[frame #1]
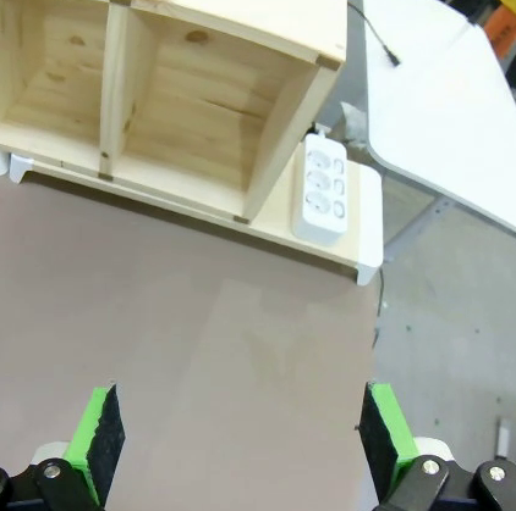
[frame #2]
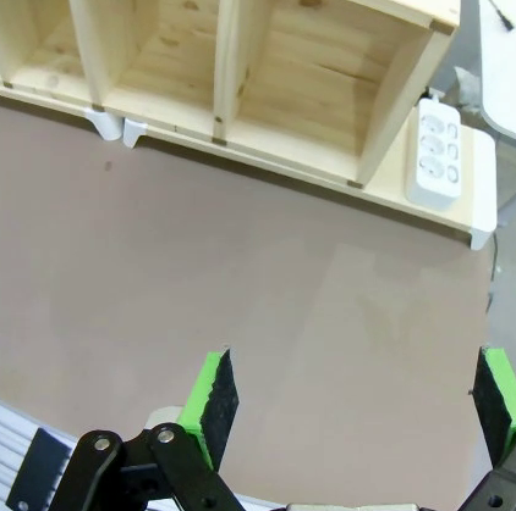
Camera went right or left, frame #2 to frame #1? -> right
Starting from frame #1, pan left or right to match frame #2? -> left
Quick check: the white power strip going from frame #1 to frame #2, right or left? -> right
